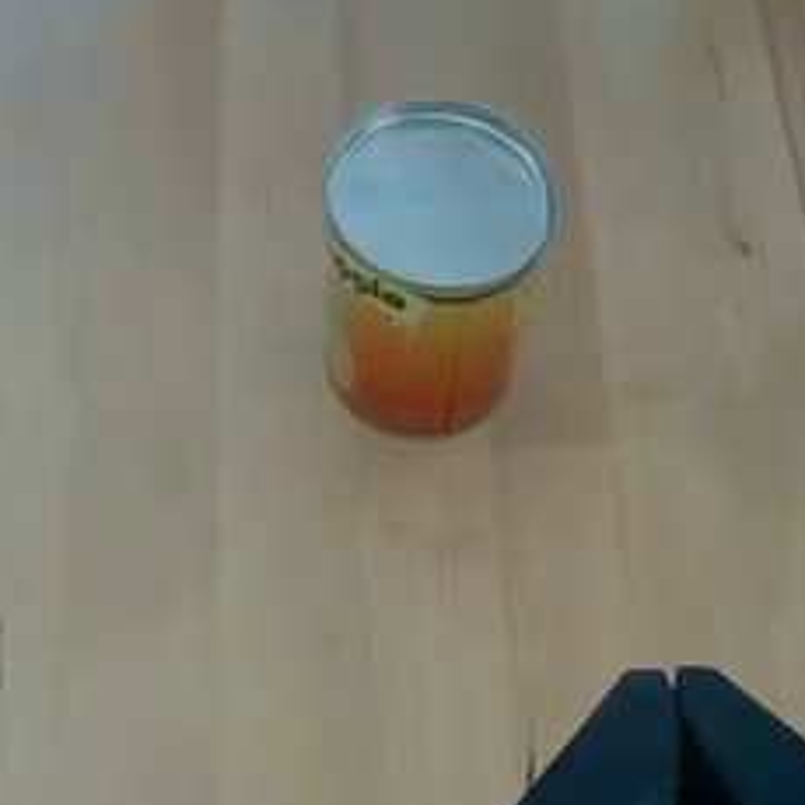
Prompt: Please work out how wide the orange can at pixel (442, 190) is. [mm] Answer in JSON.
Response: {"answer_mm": 60}

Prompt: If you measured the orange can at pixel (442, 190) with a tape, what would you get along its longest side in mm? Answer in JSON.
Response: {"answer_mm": 109}

